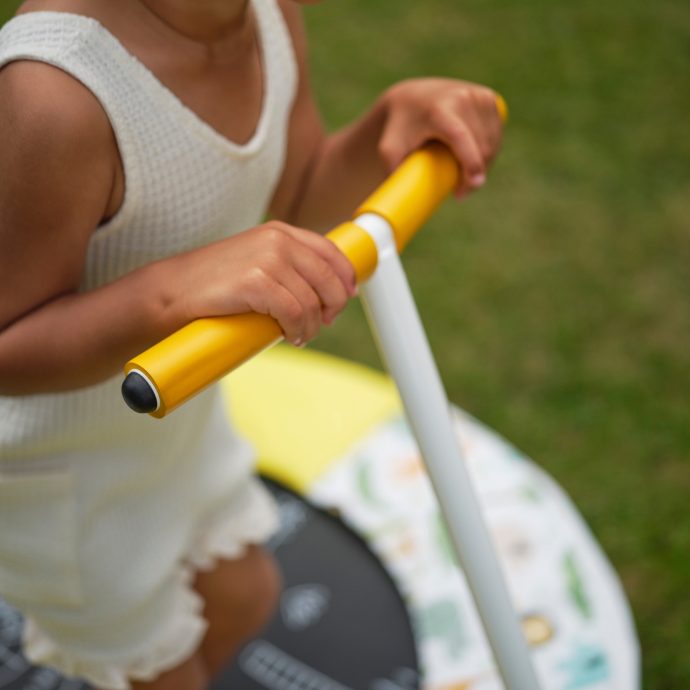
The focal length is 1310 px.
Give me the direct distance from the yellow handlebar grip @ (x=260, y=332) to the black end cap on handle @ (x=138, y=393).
86 millimetres
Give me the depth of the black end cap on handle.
736 millimetres
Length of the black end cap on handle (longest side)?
24 millimetres
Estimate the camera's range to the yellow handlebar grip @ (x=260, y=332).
780 millimetres
